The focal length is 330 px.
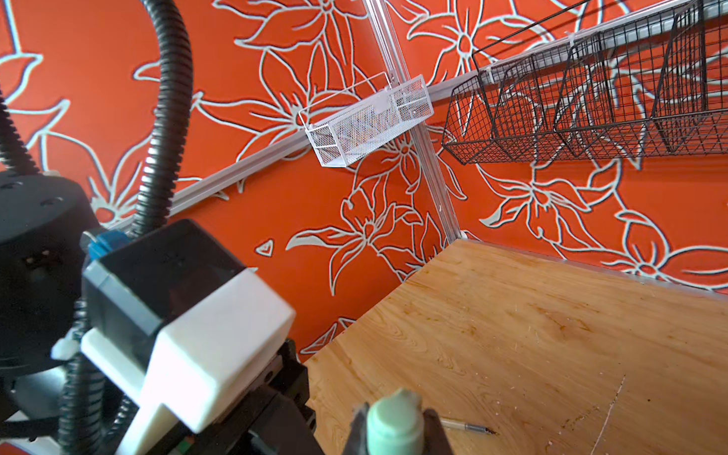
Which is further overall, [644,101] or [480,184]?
[480,184]

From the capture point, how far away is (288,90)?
755 millimetres

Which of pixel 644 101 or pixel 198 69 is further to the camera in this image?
pixel 198 69

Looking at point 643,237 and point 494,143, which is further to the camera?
point 494,143

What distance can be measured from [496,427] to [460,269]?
416 mm

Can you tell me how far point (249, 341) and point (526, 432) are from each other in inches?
18.63

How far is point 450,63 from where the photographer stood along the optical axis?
711 mm

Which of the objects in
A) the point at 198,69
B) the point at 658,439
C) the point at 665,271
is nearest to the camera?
the point at 658,439

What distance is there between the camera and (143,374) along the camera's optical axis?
105mm

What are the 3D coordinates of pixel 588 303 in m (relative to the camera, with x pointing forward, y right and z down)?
(0.557, 0.403, 0.127)

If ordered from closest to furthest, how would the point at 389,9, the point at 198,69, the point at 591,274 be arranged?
1. the point at 591,274
2. the point at 198,69
3. the point at 389,9

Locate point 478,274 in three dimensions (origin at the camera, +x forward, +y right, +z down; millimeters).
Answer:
(776, 278, 105)

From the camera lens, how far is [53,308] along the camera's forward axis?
5.85 inches

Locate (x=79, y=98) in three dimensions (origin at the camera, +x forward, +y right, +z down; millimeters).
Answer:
(606, -462, -196)

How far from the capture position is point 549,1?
490 mm

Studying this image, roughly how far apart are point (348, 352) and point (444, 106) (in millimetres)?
575

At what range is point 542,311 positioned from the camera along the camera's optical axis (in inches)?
23.14

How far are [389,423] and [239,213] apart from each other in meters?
0.716

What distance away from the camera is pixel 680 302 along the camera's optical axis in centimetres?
47.4

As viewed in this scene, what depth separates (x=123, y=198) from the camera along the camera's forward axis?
646 millimetres

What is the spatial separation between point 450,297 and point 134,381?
2.327ft

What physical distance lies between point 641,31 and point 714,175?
0.215 metres

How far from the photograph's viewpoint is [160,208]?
122 millimetres
